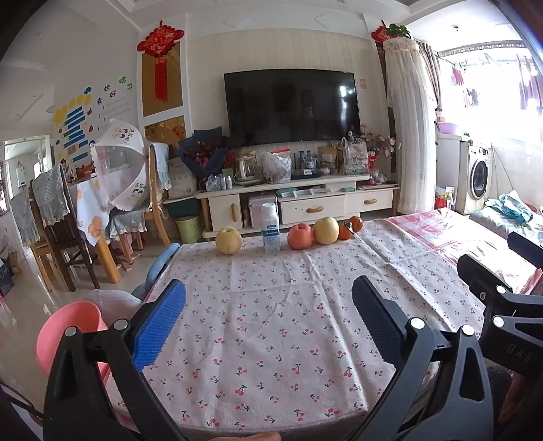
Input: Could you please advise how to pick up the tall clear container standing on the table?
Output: Grip its sides gently, keeping it upright.
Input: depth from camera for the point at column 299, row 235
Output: 57 centimetres
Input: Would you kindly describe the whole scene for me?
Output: This is a bright, lived-in room with a large table in front, covered by a pale cloth with a small print. Several round, gourd-like items stand along its far edge, and behind it a large dark television hangs above a cluttered white cabinet. A washing machine stands by the window on the right, while chairs and another table are on the left.
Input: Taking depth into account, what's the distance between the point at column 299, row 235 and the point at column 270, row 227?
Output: 8 centimetres
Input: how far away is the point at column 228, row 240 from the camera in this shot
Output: 59 centimetres
